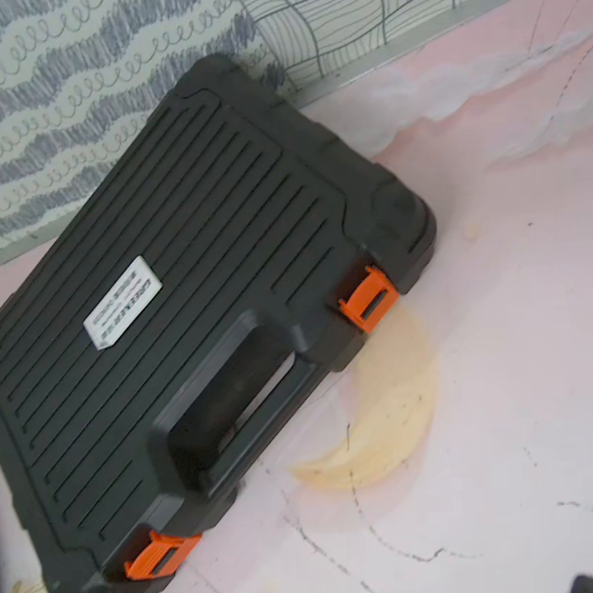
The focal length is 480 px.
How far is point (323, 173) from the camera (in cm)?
33.8
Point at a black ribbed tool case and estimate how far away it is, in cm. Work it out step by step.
Position in the image: (215, 284)
Endpoints: (19, 516), (334, 136)
Size in pixels = √((334 - 19)² + (516 - 136)²) = 494 px
True size ≈ 35.5 cm
Distance = focal length × true size / size in pixels = 480 × 35.5 / 494 = 34.5 cm
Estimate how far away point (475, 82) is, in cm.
40.3
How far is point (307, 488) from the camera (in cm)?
36.5
